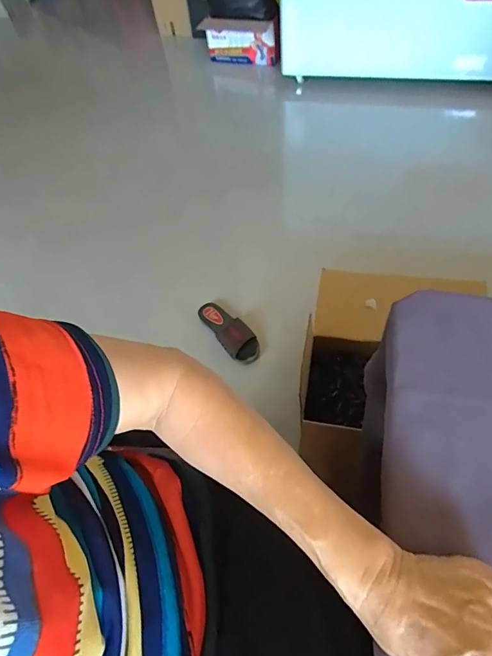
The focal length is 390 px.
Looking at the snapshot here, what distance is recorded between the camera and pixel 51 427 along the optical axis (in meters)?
0.209

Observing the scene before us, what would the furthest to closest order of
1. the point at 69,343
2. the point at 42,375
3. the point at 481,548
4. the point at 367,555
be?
the point at 481,548 → the point at 367,555 → the point at 69,343 → the point at 42,375

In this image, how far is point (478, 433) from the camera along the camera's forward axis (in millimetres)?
335

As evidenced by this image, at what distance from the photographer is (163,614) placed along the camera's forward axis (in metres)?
0.280

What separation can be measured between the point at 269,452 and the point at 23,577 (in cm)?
16.0

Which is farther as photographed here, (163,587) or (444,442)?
(444,442)

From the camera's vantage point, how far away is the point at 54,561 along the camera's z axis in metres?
0.204

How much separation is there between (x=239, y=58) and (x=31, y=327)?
8.124 ft

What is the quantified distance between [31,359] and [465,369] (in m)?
0.359

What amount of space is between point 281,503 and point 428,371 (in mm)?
193

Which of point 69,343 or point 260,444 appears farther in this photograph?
point 260,444

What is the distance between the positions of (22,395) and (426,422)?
312 mm

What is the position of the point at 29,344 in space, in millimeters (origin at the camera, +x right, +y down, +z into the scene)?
(-109, 8, 202)

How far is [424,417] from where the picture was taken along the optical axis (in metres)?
0.346

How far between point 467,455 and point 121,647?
292 mm

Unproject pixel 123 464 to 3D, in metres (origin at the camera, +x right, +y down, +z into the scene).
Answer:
(-0.112, 0.126, 0.368)

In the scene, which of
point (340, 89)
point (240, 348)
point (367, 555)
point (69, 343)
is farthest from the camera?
point (340, 89)

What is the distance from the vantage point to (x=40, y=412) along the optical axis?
0.203m

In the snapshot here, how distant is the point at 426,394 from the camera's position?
0.357m

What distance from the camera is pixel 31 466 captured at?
0.202 metres

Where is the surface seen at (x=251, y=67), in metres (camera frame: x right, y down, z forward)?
(0.036, -1.497, 2.211)

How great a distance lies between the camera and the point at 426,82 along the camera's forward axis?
1.966 meters

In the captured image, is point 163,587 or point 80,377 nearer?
point 80,377
